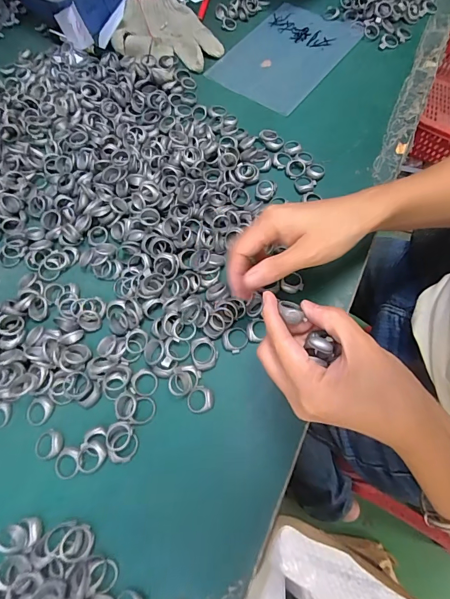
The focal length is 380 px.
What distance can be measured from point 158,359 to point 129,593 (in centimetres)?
16.4

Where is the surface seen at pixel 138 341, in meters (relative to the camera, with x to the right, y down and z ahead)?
(-0.079, 0.032, 0.385)

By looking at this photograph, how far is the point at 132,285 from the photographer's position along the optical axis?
0.39 meters

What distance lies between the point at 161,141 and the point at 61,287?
0.651ft

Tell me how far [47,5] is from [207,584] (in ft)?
2.31

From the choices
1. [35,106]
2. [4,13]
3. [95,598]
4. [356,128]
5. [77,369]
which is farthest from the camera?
[4,13]

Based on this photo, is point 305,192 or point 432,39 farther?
point 432,39

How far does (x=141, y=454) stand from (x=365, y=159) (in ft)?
1.24

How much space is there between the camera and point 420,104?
0.42 metres

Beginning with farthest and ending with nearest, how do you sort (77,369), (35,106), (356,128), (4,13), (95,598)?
(4,13) > (35,106) > (356,128) > (77,369) > (95,598)

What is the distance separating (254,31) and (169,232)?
1.205ft

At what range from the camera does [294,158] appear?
0.41m

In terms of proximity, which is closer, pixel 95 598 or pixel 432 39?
pixel 95 598

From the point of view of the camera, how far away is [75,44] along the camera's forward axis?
53.7cm

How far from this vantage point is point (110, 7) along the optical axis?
0.54 m

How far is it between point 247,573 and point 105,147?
441mm

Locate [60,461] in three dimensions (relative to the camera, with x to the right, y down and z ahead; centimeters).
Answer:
(-13.2, 12.5, 35.9)

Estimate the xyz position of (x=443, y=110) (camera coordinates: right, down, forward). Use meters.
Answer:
(0.651, -0.572, 0.969)

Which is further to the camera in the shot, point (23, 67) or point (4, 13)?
point (4, 13)

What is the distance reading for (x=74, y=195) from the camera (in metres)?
0.44

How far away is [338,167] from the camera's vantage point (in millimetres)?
406

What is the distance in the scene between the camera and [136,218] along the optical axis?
0.40m

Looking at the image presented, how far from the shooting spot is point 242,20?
518 mm
